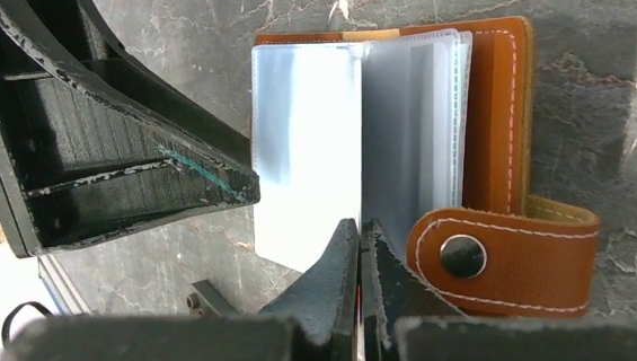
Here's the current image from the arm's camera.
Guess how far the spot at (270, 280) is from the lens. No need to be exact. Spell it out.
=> twenty-six centimetres
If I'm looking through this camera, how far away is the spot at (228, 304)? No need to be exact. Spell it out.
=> twenty-nine centimetres
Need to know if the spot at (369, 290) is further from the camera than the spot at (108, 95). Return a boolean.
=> false
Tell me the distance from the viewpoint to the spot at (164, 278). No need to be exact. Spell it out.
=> thirty-seven centimetres
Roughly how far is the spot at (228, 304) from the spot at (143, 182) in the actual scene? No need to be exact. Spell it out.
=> twelve centimetres
